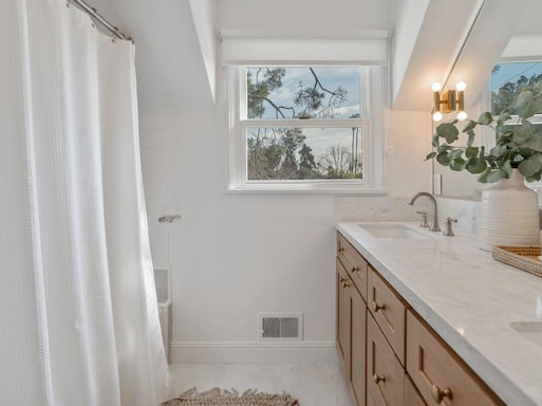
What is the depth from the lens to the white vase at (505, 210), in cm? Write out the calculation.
Opposite edges: (512, 169), (512, 245)
Actual size across the view ≈ 26.2 cm
Size in the image = 245 - 169 = 76 px
Focal length ≈ 310 px
Distance = focal length · actual size / size in the image = 310 · 26.2 / 76 = 106.9 cm
